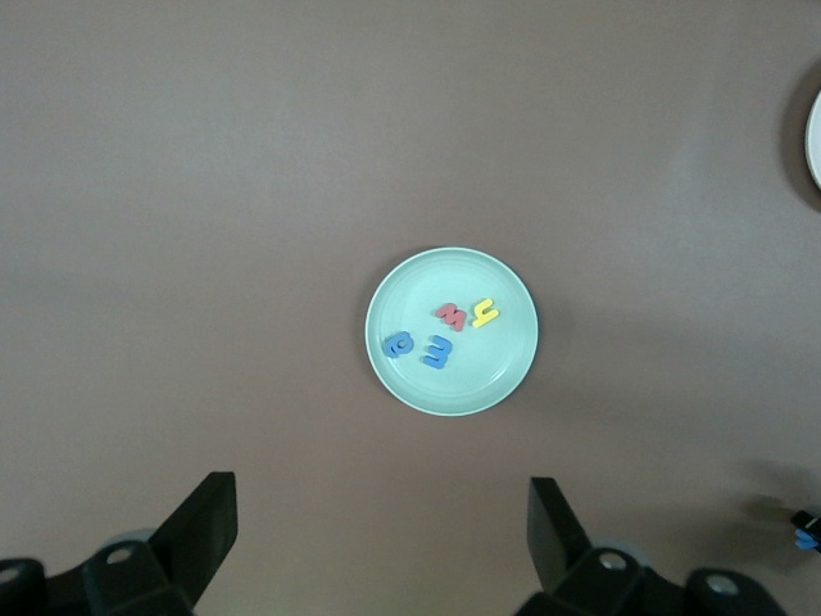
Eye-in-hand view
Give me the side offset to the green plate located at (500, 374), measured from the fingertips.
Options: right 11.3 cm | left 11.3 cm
right 11.3 cm
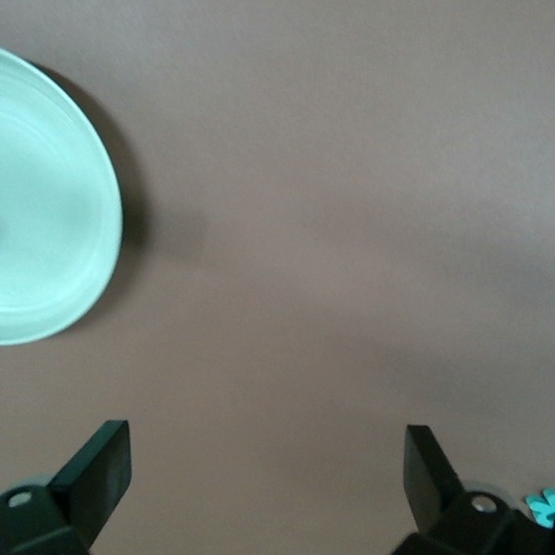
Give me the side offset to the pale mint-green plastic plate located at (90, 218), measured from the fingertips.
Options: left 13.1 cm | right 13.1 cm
left 13.1 cm
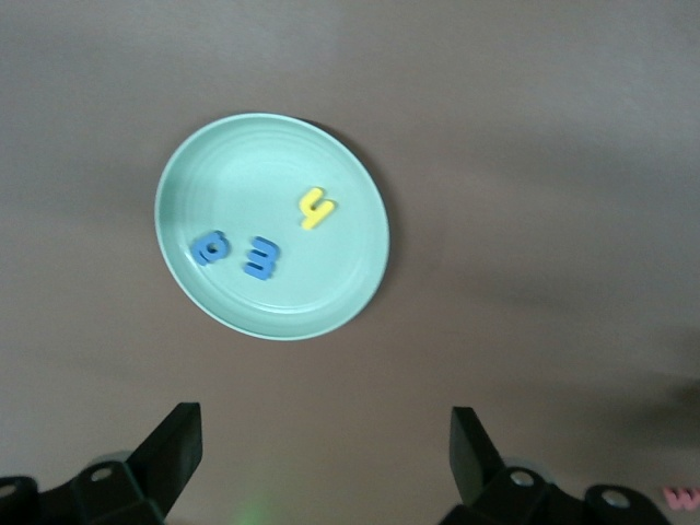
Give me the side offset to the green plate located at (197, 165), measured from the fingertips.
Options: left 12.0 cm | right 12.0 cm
left 12.0 cm
